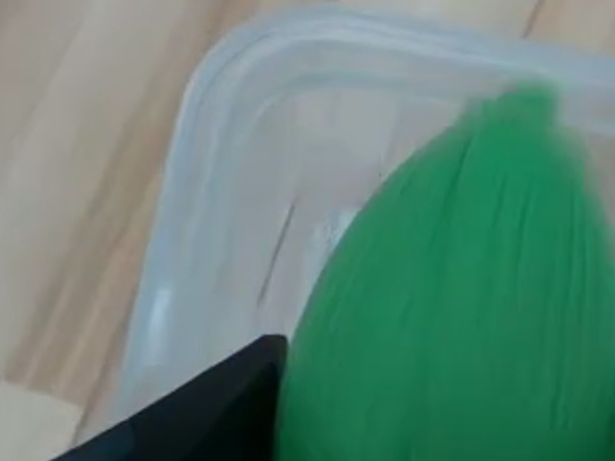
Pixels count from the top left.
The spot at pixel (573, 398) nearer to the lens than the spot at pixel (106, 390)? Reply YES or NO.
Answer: YES.
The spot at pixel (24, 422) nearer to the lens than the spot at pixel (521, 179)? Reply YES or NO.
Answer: NO.
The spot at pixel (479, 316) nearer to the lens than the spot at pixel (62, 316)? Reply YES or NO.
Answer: YES.
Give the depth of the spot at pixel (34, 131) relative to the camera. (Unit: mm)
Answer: Around 198 millimetres.
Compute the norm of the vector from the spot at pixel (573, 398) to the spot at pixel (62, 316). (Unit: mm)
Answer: Around 150 millimetres.
